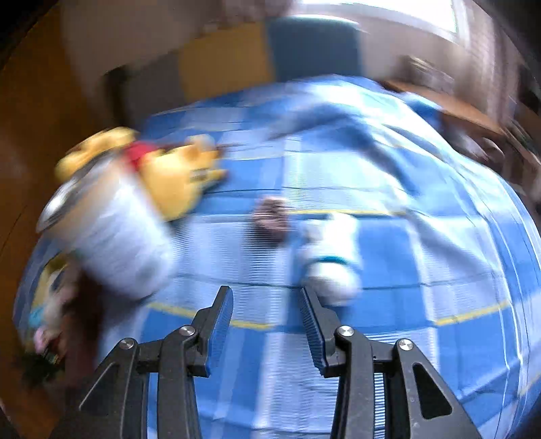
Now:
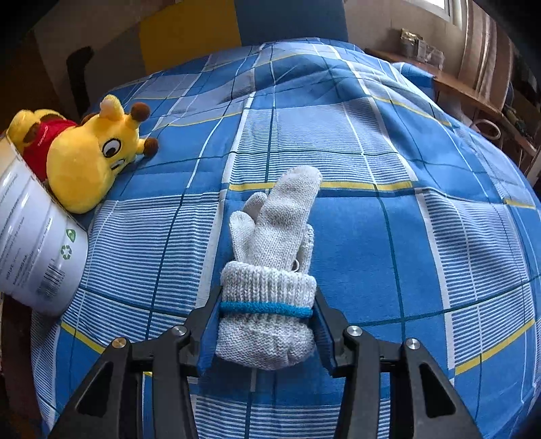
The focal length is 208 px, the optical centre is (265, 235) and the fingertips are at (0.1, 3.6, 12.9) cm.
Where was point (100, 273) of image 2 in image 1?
[197, 266]
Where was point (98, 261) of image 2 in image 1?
[196, 257]
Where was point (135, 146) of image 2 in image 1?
[214, 175]
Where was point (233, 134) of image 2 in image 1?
[280, 172]
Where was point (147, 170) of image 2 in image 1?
[223, 193]
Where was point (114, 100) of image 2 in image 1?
[203, 140]
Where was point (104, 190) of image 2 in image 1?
[193, 206]
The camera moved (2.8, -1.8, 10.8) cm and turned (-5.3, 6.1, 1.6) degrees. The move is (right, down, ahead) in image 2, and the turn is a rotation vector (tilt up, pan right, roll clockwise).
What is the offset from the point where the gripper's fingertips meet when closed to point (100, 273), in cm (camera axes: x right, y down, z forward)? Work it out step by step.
Same point in image 1: (197, 266)
Lens distortion: too large to triangulate
Depth by eye ~ 14.5 cm
Right of the camera ~ -15.3 cm
Down from the camera ~ 3.5 cm
From the fingertips = (right, down, depth) - fingertips = (-15.3, 3.5, 14.5) - (0.1, 3.6, 12.9) = (-15.4, -0.1, 1.6) cm
If I closed now, would that point be between the fingertips? no
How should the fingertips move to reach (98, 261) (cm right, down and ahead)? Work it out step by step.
Same point in image 1: (196, 257)
Lens distortion: too large to triangulate
Depth by eye ~ 15.1 cm
Right of the camera ~ -16.0 cm
Down from the camera ~ 2.4 cm
From the fingertips = (right, down, depth) - fingertips = (-16.0, 2.4, 15.1) - (0.1, 3.6, 12.9) = (-16.1, -1.2, 2.2) cm
If I closed now, would that point be between the fingertips? no
